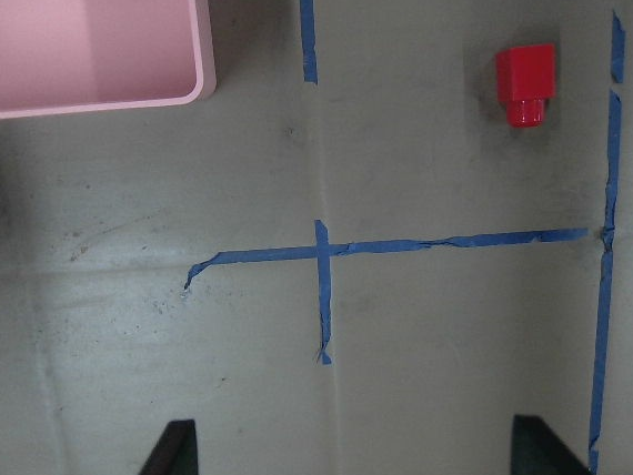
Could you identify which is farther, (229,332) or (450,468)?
(450,468)

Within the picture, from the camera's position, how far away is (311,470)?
473mm

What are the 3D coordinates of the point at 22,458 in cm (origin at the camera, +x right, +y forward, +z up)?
(-26.9, 46.6, -20.3)

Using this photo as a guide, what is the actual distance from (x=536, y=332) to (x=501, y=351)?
34 mm

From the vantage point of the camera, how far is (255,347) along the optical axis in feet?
1.47

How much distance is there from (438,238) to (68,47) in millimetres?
325

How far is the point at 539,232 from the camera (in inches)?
16.90

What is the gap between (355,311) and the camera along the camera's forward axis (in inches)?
17.37

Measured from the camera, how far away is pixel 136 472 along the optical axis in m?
0.47

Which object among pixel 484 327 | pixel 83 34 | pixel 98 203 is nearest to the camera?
pixel 83 34

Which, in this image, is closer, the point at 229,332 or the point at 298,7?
the point at 298,7

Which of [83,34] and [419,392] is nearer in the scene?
[83,34]

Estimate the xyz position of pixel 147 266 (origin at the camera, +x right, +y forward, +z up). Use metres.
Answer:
(-0.141, 0.430, -0.025)

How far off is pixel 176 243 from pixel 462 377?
27.4cm

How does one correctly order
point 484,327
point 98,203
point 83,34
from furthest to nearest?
point 484,327 > point 98,203 > point 83,34

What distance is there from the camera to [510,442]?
47.0cm

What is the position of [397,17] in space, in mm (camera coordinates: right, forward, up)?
(61, 393, 167)

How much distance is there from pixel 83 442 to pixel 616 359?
48.2 centimetres

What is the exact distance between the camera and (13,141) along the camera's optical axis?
40.7 centimetres

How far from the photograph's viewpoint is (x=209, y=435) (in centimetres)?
46.4

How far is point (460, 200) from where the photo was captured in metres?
0.42

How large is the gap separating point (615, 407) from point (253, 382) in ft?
1.07

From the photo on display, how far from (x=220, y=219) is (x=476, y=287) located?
223mm
